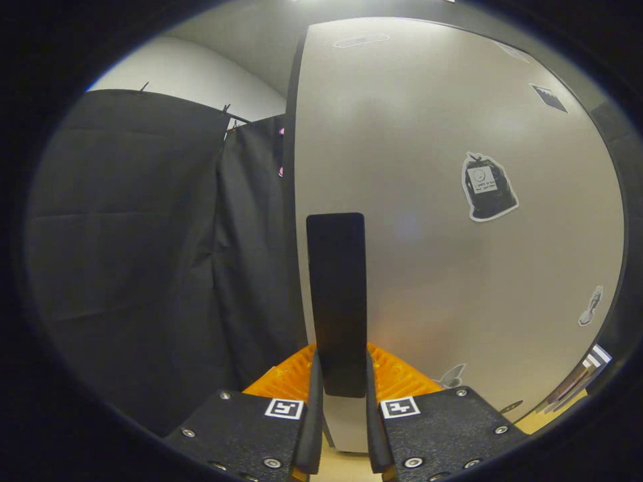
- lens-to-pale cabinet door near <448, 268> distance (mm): 126
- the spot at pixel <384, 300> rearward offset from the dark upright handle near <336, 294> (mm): 25
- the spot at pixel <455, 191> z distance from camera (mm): 124
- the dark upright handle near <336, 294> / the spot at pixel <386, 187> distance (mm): 88
